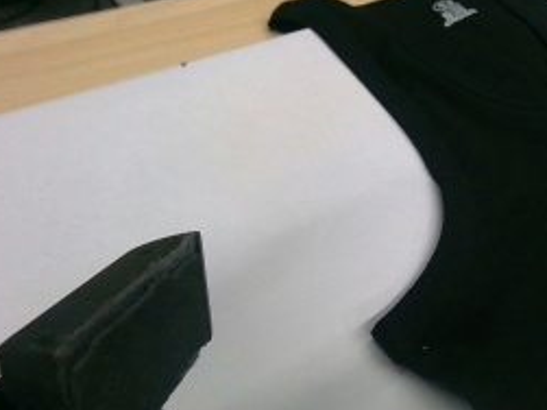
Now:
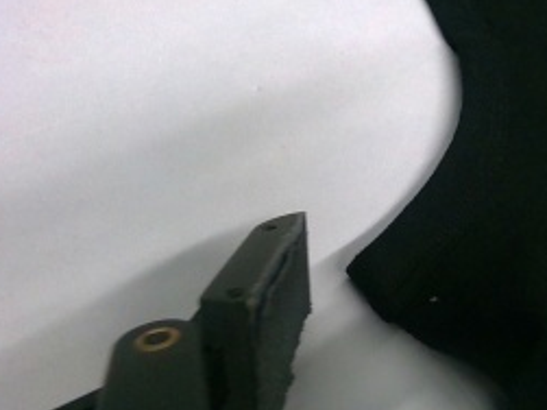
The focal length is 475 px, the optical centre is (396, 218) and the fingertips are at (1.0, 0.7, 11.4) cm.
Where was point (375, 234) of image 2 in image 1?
[387, 310]
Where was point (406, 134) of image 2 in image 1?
[404, 248]
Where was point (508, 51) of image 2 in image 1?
[476, 182]
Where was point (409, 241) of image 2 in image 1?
[408, 314]
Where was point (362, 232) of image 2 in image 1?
[379, 310]
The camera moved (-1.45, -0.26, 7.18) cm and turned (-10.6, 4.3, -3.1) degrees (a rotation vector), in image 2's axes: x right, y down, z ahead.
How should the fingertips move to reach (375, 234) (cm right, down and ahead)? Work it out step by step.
Match in image 1: (387, 310)
Lens distortion: small
With the camera's turn undone = (387, 310) rotated by (10.6, -4.3, 3.1) degrees = (349, 220)
Disparity in x = 349 - 375 = -26 px
Pixels from centre = 349 - 396 = -47 px
Depth = (focal length * move right - pixels from centre * move ahead) / disparity = (475 * (-1.45) - (-47) * 7.18) / (-26) = (-688.75 - (-337.46)) / (-26) = -351.29 / (-26) = 13.5 cm
Right of the camera = (x - centre x) * depth / focal length = (375 - 396) * 13.5 / 475 = -0.6 cm
Down from the camera = (y - centre y) * depth / focal length = (234 - 218) * 13.5 / 475 = 0.5 cm
From the fingertips = (right, down, depth) - fingertips = (-0.6, 0.5, 13.5) - (1.0, 0.7, 11.4) = (-1.6, -0.2, 2.1) cm
Between the fingers? no
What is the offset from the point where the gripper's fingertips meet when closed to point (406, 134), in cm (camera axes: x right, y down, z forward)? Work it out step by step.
Match in image 1: (404, 248)
Lens distortion: small
With the camera's turn undone = (404, 248) rotated by (10.6, -4.3, 3.1) degrees = (369, 159)
Disparity in x = 369 - 406 = -37 px
Pixels from centre = 369 - 396 = -27 px
Depth = (focal length * move right - pixels from centre * move ahead) / disparity = (475 * (-1.45) - (-27) * 7.18) / (-37) = (-688.75 - (-193.86)) / (-37) = -494.89 / (-37) = 13.4 cm
Right of the camera = (x - centre x) * depth / focal length = (406 - 396) * 13.4 / 475 = 0.3 cm
Down from the camera = (y - centre y) * depth / focal length = (134 - 218) * 13.4 / 475 = -2.4 cm
From the fingertips = (right, down, depth) - fingertips = (0.3, -2.4, 13.4) - (1.0, 0.7, 11.4) = (-0.7, -3.1, 2.0) cm
Between the fingers? no
